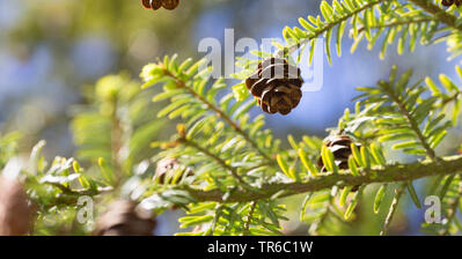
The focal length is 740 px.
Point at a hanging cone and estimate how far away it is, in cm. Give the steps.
Position in the image: (276, 86)
Edges: (262, 61), (291, 110)
Apparent size = sqrt((291 - 262)^2 + (110 - 61)^2) = 57 px
Physical size: about 1.9 cm
Depth = focal length * physical size / apparent size = 740 * 1.9 / 57 = 24.7 cm
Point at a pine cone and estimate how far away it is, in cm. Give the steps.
Position in the image: (125, 221)
Edges: (96, 222), (155, 221)
Apparent size = sqrt((155 - 96)^2 + (222 - 221)^2) = 59 px
Physical size: about 1.7 cm
Depth = focal length * physical size / apparent size = 740 * 1.7 / 59 = 21.3 cm
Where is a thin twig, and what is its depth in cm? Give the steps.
Position in the image: (393, 208)
Edges: (381, 235), (403, 183)
Apparent size = sqrt((403 - 381)^2 + (235 - 183)^2) = 56 px
Physical size: about 1.8 cm
Depth = focal length * physical size / apparent size = 740 * 1.8 / 56 = 23.8 cm
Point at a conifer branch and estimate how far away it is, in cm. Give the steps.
Position in the image: (220, 116)
Edges: (163, 69), (276, 163)
Apparent size = sqrt((276 - 163)^2 + (163 - 69)^2) = 147 px
Physical size: about 5.4 cm
Depth = focal length * physical size / apparent size = 740 * 5.4 / 147 = 27.2 cm
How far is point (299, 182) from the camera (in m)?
0.233
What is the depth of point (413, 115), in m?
0.257
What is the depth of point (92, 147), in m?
0.226
